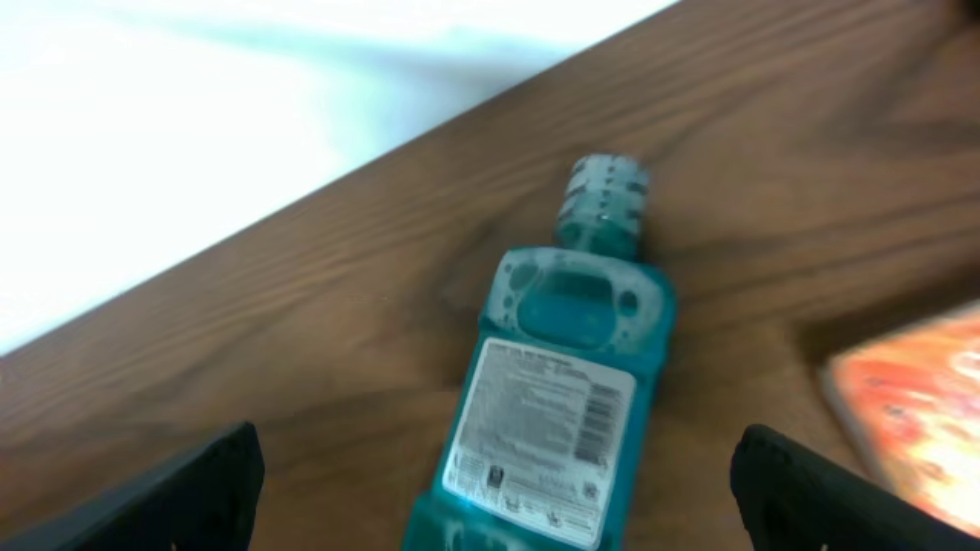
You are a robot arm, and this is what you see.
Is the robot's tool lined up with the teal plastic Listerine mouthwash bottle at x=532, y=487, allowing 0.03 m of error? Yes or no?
no
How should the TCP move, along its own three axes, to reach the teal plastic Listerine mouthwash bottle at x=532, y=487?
0.014 m right, 0.063 m down and 0.046 m forward
